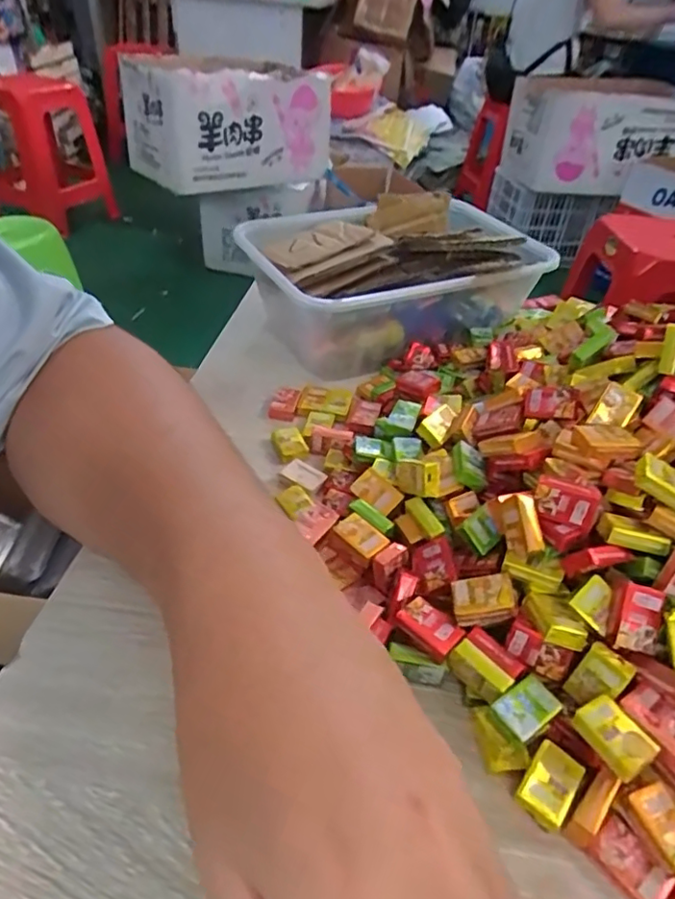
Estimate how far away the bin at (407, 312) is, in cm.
47.4
